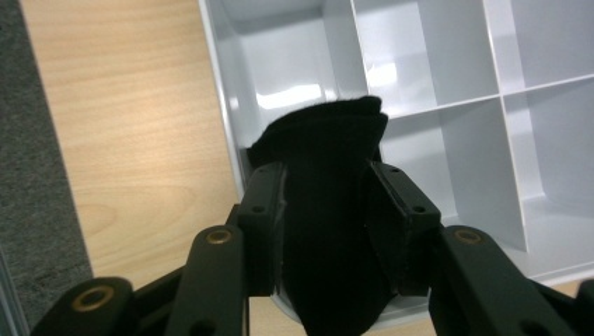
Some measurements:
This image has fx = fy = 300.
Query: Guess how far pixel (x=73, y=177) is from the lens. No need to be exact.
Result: 178 millimeters
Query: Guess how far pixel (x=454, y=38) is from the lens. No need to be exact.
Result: 162 millimeters
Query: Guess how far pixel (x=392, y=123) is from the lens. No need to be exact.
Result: 190 millimeters
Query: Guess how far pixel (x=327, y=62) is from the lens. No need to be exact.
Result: 186 millimeters
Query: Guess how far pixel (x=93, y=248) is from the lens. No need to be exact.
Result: 181 millimeters
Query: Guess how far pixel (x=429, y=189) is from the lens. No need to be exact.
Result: 193 millimeters
